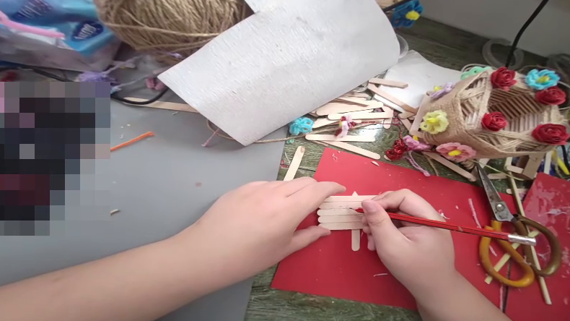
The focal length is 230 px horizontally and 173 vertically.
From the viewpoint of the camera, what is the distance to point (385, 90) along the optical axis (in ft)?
0.95

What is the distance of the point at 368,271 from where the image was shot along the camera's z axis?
0.26 metres

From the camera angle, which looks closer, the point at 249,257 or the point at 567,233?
the point at 249,257

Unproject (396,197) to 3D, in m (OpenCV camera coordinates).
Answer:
(0.113, 0.050, 0.219)

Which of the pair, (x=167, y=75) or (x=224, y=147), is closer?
(x=167, y=75)

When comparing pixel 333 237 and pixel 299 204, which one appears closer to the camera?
pixel 299 204

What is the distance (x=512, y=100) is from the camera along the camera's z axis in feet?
0.76

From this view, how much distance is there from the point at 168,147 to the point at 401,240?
266mm

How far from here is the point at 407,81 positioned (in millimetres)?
294

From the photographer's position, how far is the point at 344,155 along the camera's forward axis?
0.28 metres

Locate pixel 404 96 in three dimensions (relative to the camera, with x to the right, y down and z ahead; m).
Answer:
(0.166, -0.116, 0.292)

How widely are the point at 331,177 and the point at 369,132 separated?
0.306 feet

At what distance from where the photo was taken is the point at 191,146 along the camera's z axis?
266 mm

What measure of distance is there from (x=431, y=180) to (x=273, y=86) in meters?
0.25

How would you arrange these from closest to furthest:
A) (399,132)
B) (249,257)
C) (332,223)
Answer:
(249,257)
(332,223)
(399,132)

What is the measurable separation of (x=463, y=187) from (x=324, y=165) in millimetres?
196

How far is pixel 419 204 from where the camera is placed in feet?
0.67

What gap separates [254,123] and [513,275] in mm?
416

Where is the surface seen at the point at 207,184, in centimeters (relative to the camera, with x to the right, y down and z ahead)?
(-8.1, 3.3, 26.2)

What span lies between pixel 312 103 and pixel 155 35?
0.15 m

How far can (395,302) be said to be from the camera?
25.6cm

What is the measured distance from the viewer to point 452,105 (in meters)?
0.22

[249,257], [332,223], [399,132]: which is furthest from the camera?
[399,132]
